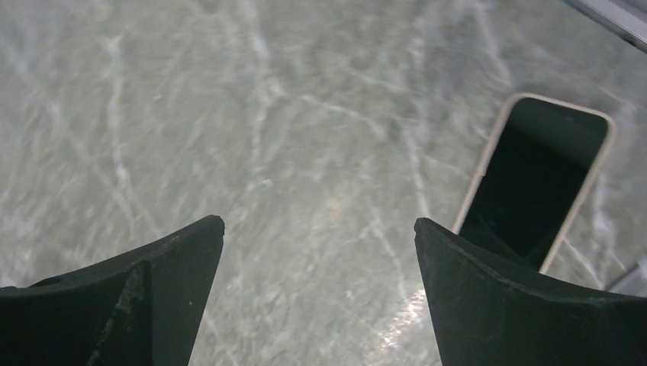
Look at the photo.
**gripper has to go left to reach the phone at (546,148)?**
no

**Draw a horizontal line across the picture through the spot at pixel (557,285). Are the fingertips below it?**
No.

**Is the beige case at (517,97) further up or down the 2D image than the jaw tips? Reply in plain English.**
The beige case at (517,97) is further up in the 2D image.

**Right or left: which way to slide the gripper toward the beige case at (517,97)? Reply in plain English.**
Should be right.

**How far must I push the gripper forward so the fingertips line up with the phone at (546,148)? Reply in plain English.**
10.5cm along the approach axis.

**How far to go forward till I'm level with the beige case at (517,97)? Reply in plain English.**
Estimated 13.5cm.

